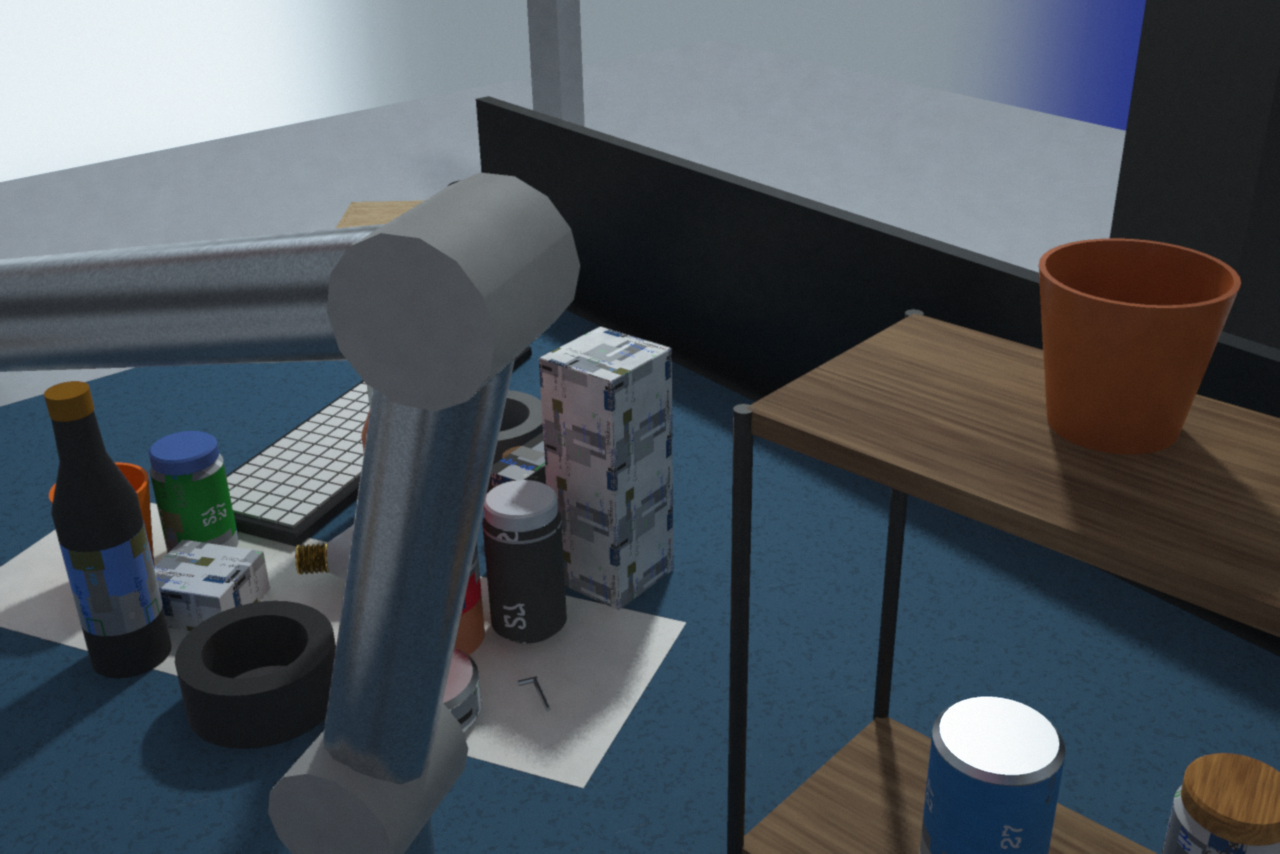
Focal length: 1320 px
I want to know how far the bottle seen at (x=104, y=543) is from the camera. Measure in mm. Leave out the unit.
961

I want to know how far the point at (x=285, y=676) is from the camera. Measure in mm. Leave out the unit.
936

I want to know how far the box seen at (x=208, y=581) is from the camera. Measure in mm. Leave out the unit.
1059

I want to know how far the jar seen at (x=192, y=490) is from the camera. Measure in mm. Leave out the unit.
1107

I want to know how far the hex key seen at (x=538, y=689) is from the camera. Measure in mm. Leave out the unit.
987

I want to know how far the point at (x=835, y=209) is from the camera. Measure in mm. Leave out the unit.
1279

